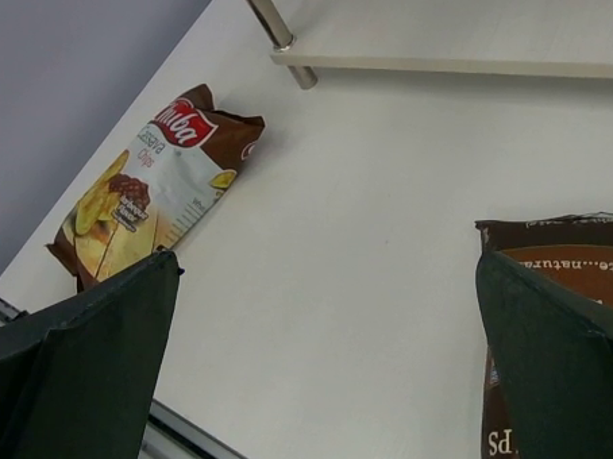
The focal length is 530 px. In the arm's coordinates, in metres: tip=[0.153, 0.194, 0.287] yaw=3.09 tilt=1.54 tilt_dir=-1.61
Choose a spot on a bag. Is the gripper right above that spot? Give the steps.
Bag: pixel (188, 154)
Going straight down, the gripper lands at: (495, 443)
Gap right in the image ~ -0.258 m
Gap up in the image ~ 0.311 m
Image right, in the arm's axes = (cos(yaw), sin(yaw)) = (cos(3.09), sin(3.09)) = (-0.999, 0.052)
Image up, in the arm's axes = (-sin(yaw), cos(yaw)) = (-0.052, -0.999)
Move = gap right * image right + gap up * image up = -0.258 * (-0.999, 0.052) + 0.311 * (-0.052, -0.999) = (0.242, -0.324) m
Goal = tip + move = (0.153, 0.194) + (0.242, -0.324) = (0.395, -0.130) m
Length of the move = sqrt(0.242**2 + (-0.324)**2) = 0.404 m
Lined up (within 0.02 m)? 0.404 >= 0.02, so no
